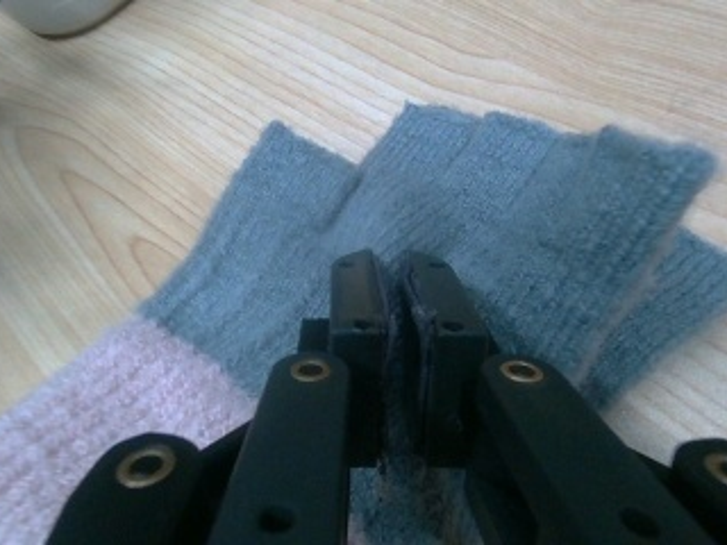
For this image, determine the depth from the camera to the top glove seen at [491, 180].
115mm.

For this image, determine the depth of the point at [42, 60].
214mm.

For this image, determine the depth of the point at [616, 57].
168mm.

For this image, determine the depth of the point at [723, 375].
119mm.

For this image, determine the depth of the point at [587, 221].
96mm.

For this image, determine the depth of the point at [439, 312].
78mm.

